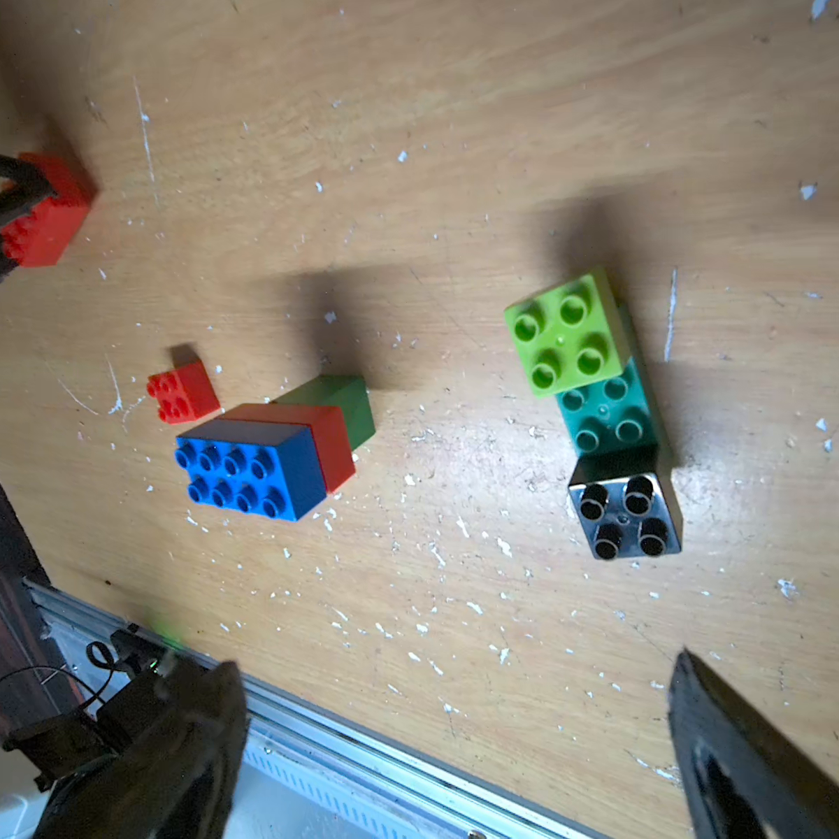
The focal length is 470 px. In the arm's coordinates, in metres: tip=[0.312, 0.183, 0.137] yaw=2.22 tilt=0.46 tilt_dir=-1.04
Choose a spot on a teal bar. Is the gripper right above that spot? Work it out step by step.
Teal bar: pixel (609, 418)
Spot straight below the gripper: (570, 453)
Gap right in the picture ≈ 0.011 m
Gap up in the picture ≈ 0.015 m
Picture right, in the arm's axes = (cos(yaw), sin(yaw)) = (cos(2.22), sin(2.22)) = (-0.605, 0.797)
Picture up, in the arm's axes = (-sin(yaw), cos(yaw)) = (-0.797, -0.605)
Move = gap right × picture right + gap up × picture up = 0.011 × (-0.605, 0.797) + 0.015 × (-0.797, -0.605) = (-0.019, 0.000) m
New position = tip + move = (0.312, 0.183) + (-0.019, 0.000) = (0.293, 0.183) m
Length of the move = √((-0.019)² + 0.000²) = 0.019 m
Lined up (within 0.02 m)? 0.019 < 0.02, so yes
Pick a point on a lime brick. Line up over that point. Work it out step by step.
Lime brick: pixel (562, 334)
Spot straight below the gripper: (570, 453)
Gap right in the picture ≈ -0.004 m
Gap up in the picture ≈ 0.047 m
Picture right, in the arm's axes = (cos(yaw), sin(yaw)) = (cos(2.22), sin(2.22)) = (-0.605, 0.797)
Picture up, in the arm's axes = (-sin(yaw), cos(yaw)) = (-0.797, -0.605)
Move = gap right × picture right + gap up × picture up = -0.004 × (-0.605, 0.797) + 0.047 × (-0.797, -0.605) = (-0.035, -0.032) m
New position = tip + move = (0.312, 0.183) + (-0.035, -0.032) = (0.277, 0.151) m
Length of the move = √((-0.035)² + (-0.032)²) = 0.047 m
Already lined up (within 0.02 m)? 0.047 ≥ 0.02, so no
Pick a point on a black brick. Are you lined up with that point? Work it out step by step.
Black brick: pixel (625, 514)
Spot straight below the gripper: (570, 453)
Gap right in the picture ≈ 0.024 m
Gap up in the picture ≈ -0.010 m
Picture right, in the arm's axes = (cos(yaw), sin(yaw)) = (cos(2.22), sin(2.22)) = (-0.605, 0.797)
Picture up, in the arm's axes = (-sin(yaw), cos(yaw)) = (-0.797, -0.605)
Move = gap right × picture right + gap up × picture up = 0.024 × (-0.605, 0.797) + (-0.010) × (-0.797, -0.605) = (-0.007, 0.025) m
New position = tip + move = (0.312, 0.183) + (-0.007, 0.025) = (0.305, 0.208) m
Length of the move = √((-0.007)² + 0.025²) = 0.026 m
Lined up (within 0.02 m)? 0.026 ≥ 0.02, so no
